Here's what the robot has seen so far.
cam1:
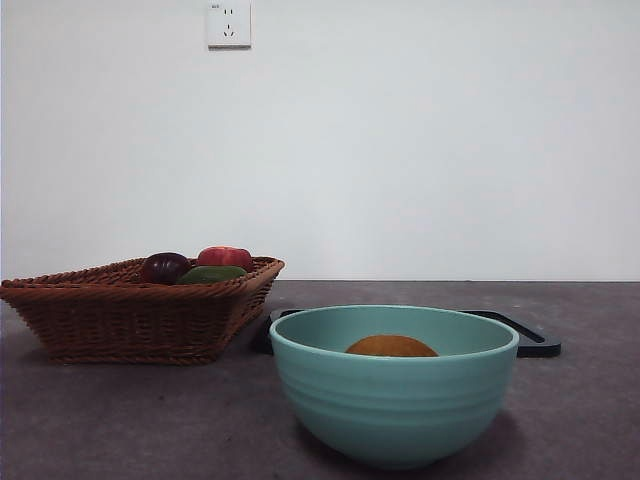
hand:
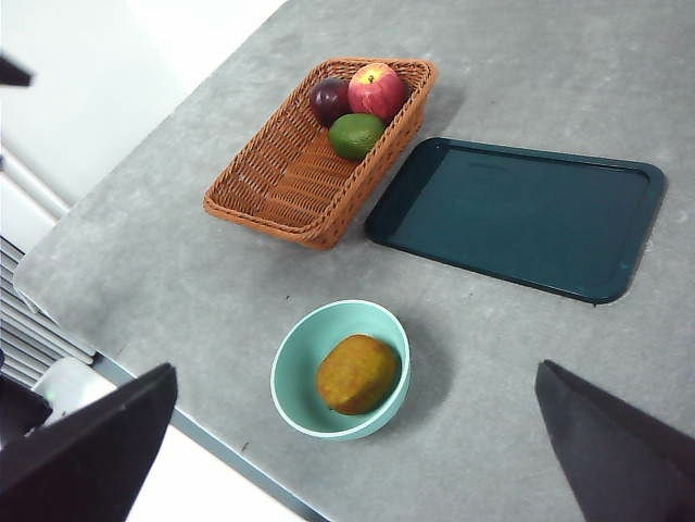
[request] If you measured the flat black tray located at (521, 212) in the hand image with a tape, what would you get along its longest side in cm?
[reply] Somewhere around 27.1 centimetres.
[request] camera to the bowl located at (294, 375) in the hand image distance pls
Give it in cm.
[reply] Maybe 43.4 centimetres.
